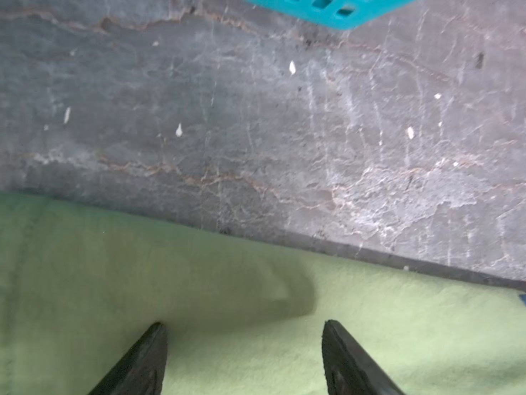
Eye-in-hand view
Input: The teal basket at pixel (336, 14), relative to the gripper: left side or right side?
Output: Looks like right.
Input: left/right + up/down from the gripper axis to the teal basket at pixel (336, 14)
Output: To center the teal basket at pixel (336, 14) on the tool axis, the gripper moves 41 mm to the right and 110 mm up.
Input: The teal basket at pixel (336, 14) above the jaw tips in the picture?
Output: Yes.
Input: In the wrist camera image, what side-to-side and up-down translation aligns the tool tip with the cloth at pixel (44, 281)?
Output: Move 71 mm to the left and 26 mm up.
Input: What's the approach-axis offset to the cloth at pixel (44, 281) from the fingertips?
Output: The cloth at pixel (44, 281): 5 mm.
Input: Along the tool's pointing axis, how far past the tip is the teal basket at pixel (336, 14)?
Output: The teal basket at pixel (336, 14): 65 mm.
